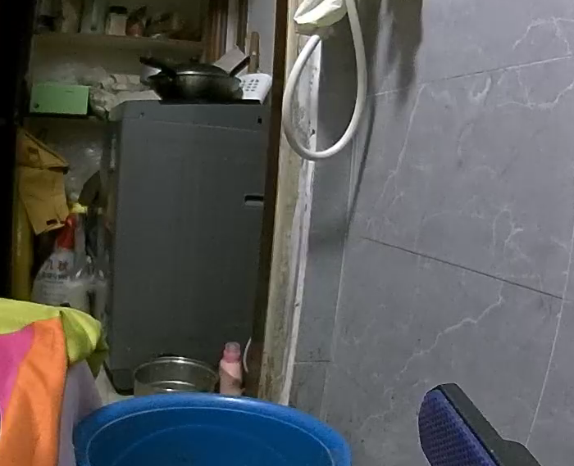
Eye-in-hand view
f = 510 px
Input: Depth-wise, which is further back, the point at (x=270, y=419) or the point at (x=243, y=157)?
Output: point at (x=243, y=157)
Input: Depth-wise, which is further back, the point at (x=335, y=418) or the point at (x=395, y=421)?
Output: point at (x=335, y=418)
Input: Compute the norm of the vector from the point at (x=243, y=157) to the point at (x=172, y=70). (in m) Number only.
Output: 0.39
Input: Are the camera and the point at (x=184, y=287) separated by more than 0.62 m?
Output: yes
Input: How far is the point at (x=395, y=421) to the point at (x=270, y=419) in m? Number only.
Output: 0.40
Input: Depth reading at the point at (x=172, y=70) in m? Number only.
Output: 1.50
